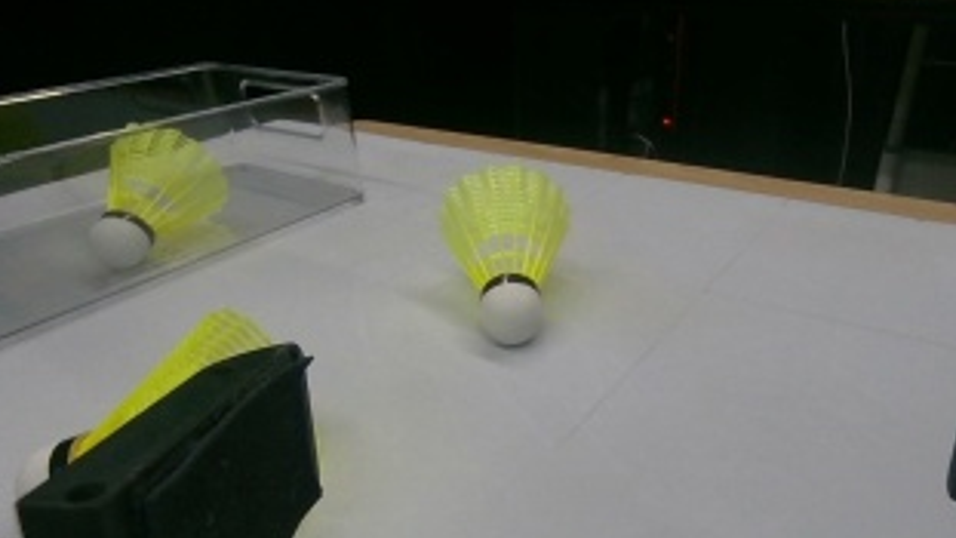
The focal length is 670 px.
The span of the shuttlecock at (508, 204) from edge to edge is 4.7 cm.
